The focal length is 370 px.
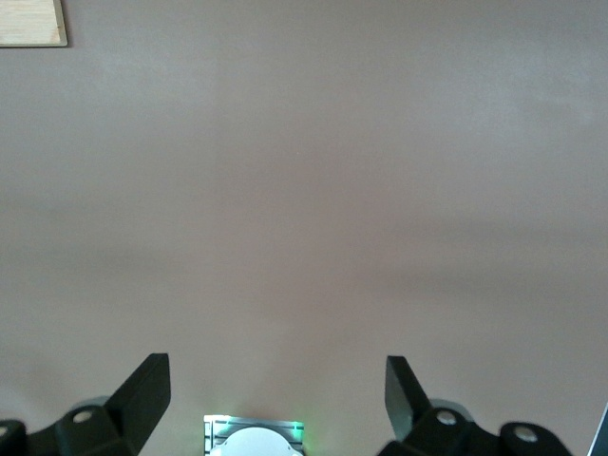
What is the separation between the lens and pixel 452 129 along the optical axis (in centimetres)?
56.8

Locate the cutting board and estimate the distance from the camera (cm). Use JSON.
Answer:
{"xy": [33, 24], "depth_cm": 52.9}

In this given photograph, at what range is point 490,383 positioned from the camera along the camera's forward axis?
27.25 inches

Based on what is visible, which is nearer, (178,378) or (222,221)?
(222,221)

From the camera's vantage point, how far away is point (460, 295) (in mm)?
644

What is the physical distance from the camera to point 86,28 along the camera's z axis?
0.538 m

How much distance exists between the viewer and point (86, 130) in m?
0.578

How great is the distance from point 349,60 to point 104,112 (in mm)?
387

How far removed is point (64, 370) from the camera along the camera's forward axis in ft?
2.304

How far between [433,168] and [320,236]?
212 millimetres

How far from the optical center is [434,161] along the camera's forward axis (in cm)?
58.1

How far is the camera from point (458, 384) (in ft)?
2.278

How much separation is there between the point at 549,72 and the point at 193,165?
562 mm

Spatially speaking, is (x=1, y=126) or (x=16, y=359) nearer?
(x=1, y=126)

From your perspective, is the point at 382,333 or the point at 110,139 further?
the point at 382,333

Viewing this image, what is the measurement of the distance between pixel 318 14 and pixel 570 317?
0.665 meters

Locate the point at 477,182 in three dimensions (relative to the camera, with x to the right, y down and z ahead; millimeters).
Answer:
(275, -75, 589)

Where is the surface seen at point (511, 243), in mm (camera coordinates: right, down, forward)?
(346, 24, 616)
